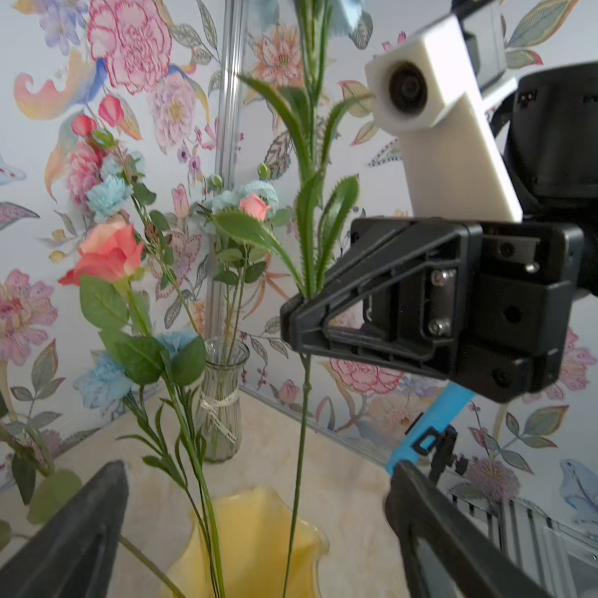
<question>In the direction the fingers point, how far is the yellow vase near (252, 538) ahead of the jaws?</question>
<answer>0.138 m.</answer>
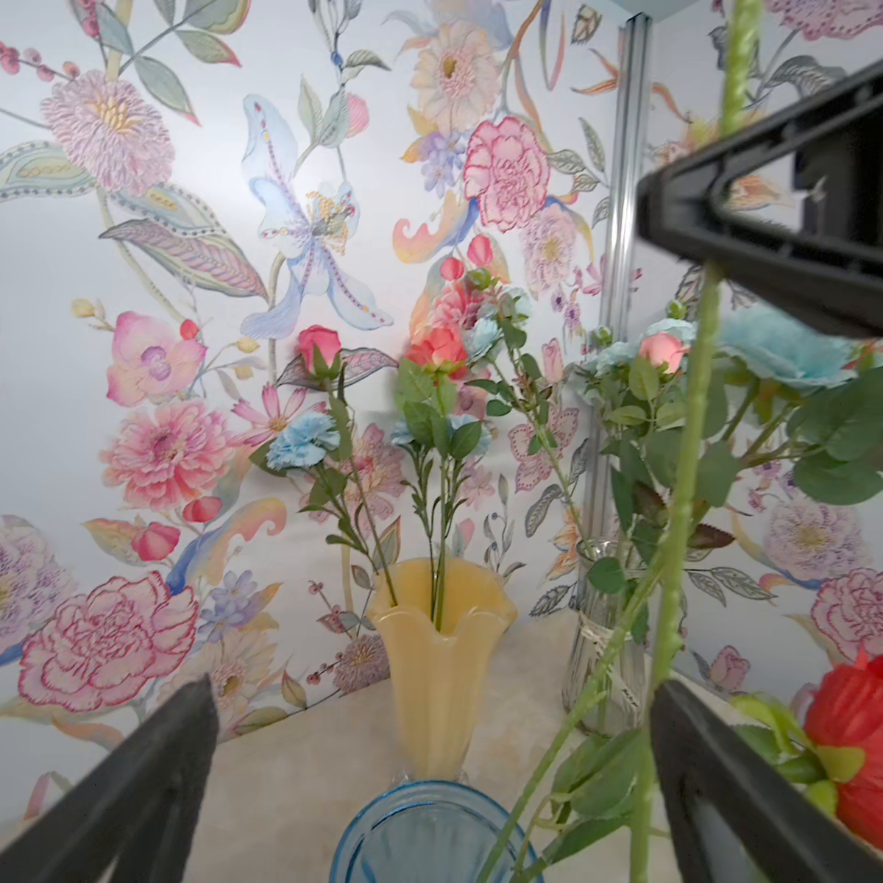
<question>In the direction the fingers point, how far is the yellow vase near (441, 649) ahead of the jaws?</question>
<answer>0.233 m.</answer>
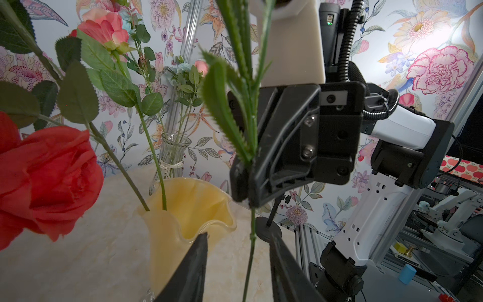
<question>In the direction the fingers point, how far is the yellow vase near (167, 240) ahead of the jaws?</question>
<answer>0.084 m.</answer>
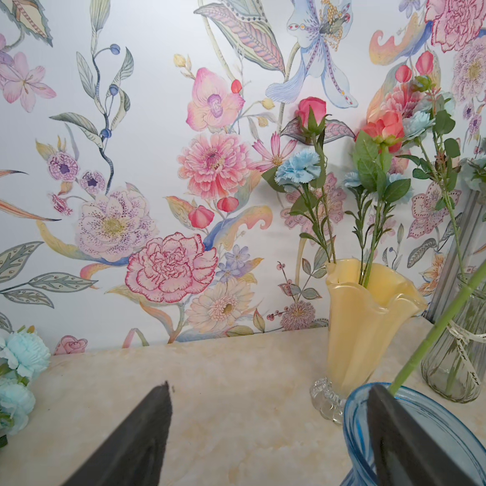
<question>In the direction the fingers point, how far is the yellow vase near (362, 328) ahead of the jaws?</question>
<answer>0.228 m.</answer>
